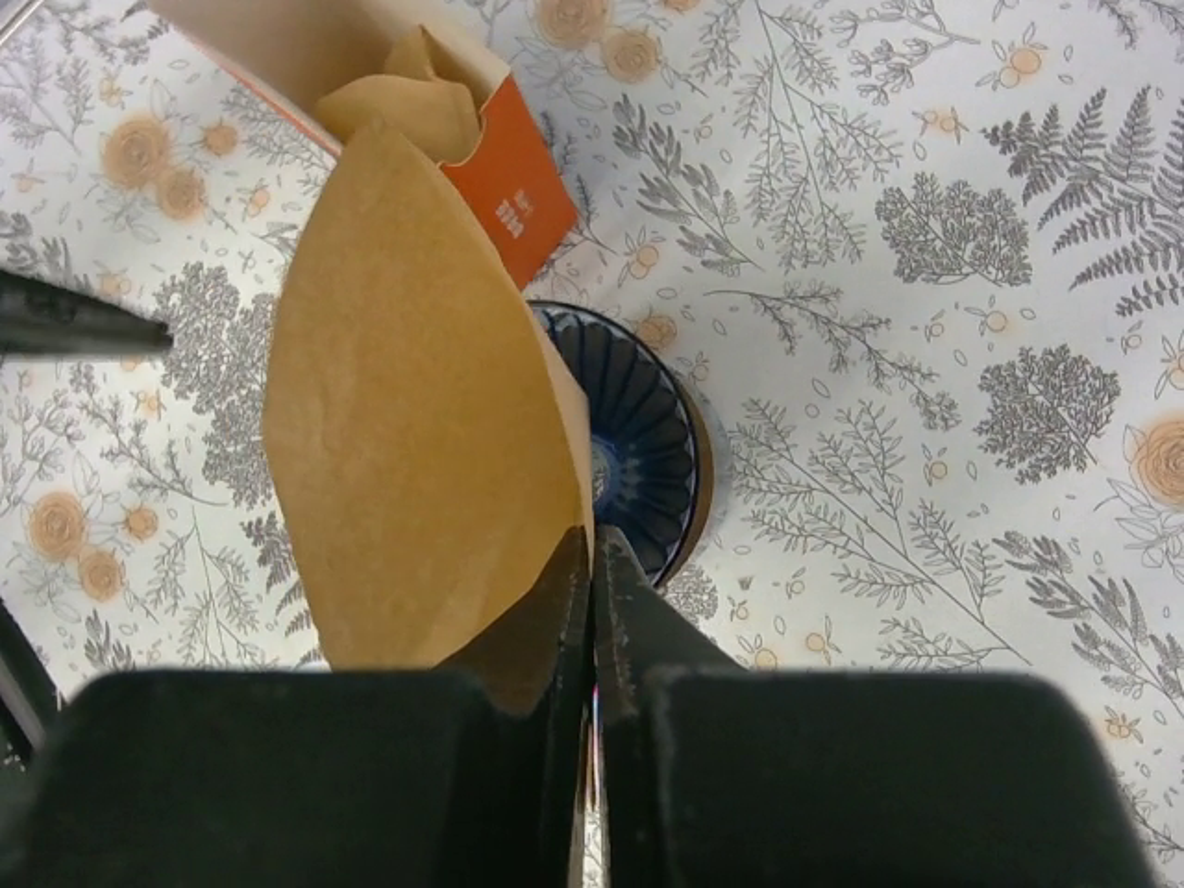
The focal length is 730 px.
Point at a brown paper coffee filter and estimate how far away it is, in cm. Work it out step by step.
Position in the image: (426, 443)
Edge pixels: (263, 432), (549, 355)
Size in pixels = √((549 − 263)² + (432 − 355)²) = 296 px
Physical size ≈ 5.4 cm
Depth = focal length × physical size / size in pixels = 730 × 5.4 / 296 = 13.3 cm
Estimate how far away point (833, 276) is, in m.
0.341
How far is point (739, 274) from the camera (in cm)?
34.9
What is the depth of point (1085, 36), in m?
0.326
